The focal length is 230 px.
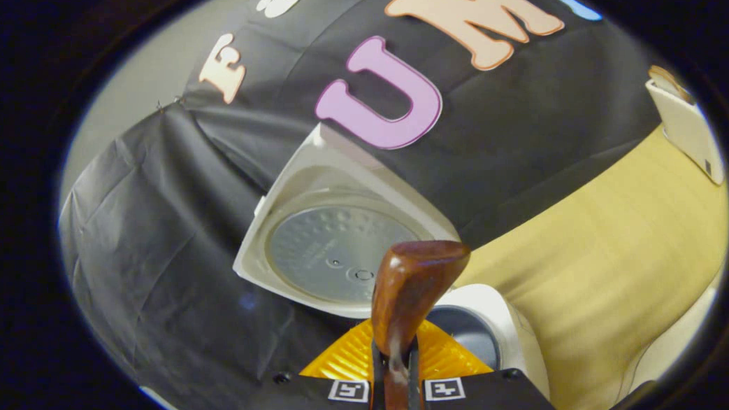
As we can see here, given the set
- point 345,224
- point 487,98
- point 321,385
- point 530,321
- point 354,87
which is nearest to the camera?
point 321,385

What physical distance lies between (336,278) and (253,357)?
2.301 feet

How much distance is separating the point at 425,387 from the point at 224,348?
875mm

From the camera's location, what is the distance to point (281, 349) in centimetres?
53.4

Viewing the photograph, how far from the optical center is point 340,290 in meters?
0.268

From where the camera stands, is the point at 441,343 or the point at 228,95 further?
the point at 228,95

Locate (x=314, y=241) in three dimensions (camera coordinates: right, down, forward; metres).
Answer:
(-0.049, 0.038, 0.213)

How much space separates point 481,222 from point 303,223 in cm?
55.2

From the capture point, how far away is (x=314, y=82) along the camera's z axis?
49.9 cm

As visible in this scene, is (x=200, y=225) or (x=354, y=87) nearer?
(x=354, y=87)

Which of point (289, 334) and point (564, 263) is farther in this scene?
point (289, 334)

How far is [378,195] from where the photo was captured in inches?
6.62

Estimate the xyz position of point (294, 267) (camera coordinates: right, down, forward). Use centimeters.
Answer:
(-8.2, 7.9, 24.2)

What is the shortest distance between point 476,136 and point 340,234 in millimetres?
440

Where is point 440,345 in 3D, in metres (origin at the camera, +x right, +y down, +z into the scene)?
(0.037, 0.080, 0.089)

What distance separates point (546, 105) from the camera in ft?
1.137

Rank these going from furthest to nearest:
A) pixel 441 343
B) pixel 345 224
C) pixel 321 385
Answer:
pixel 345 224, pixel 441 343, pixel 321 385

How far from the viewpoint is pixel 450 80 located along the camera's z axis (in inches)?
16.05

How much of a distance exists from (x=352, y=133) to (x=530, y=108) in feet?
1.464

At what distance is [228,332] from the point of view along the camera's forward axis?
0.547 m

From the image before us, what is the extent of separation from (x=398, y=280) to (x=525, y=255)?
42.8 cm

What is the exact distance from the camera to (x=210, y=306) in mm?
549

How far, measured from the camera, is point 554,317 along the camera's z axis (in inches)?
8.41
